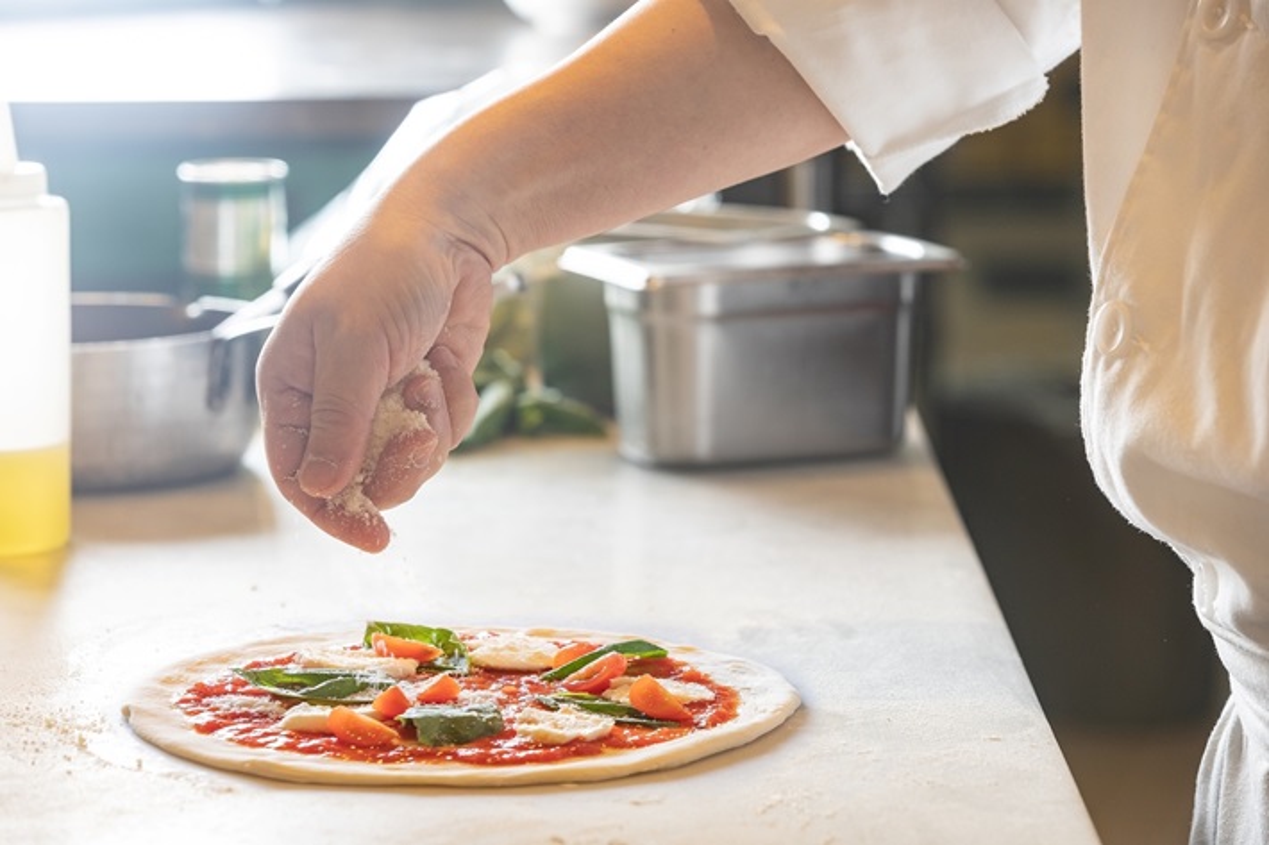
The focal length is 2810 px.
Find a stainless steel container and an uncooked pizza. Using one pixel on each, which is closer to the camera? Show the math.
Stainless steel container: pixel (760, 345), depth ≈ 164.6 cm
Uncooked pizza: pixel (458, 708), depth ≈ 122.4 cm
Depths: 122.4 < 164.6
Closer to the camera: uncooked pizza
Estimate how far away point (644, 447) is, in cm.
166.2
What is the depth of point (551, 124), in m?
1.224
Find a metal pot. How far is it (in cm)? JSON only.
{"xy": [158, 390], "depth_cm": 154.4}
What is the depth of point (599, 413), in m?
1.825
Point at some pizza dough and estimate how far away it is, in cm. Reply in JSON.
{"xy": [317, 769], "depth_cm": 116.6}
